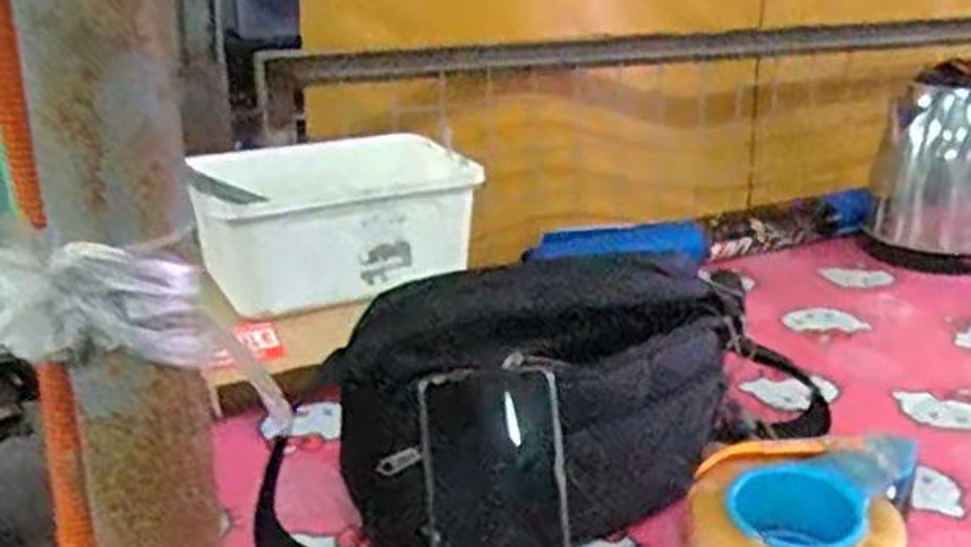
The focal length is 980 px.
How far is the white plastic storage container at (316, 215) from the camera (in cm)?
85.5
